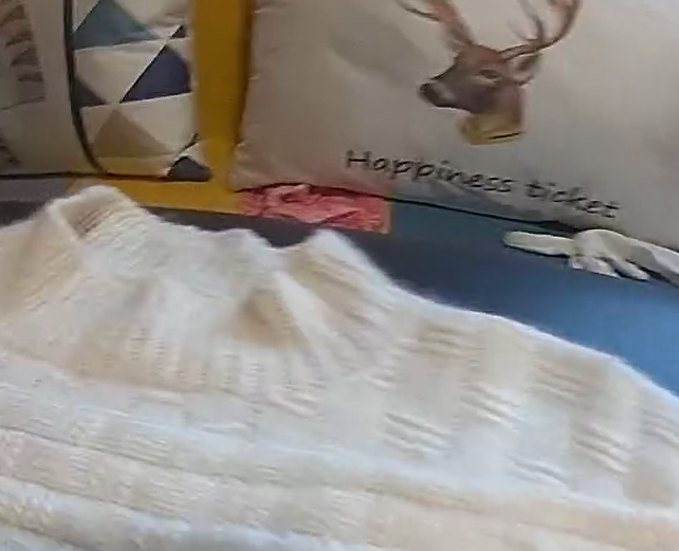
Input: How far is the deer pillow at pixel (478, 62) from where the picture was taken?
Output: 58.6 centimeters
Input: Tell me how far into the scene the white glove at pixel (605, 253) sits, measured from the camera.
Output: 60.6 centimeters
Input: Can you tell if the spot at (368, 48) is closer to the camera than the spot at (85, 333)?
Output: No
